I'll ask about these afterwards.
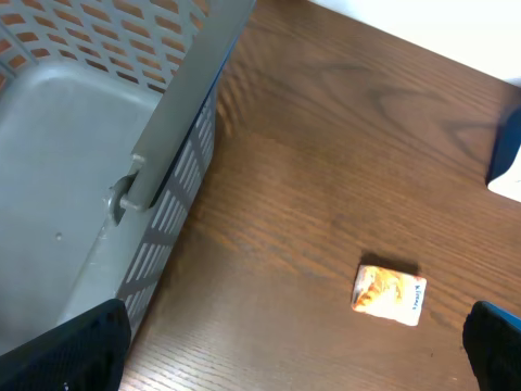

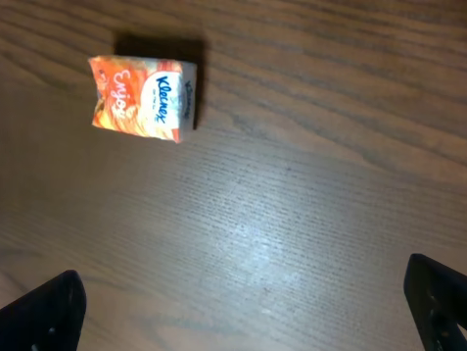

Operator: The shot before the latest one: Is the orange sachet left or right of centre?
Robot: right
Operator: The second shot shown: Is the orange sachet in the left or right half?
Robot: left
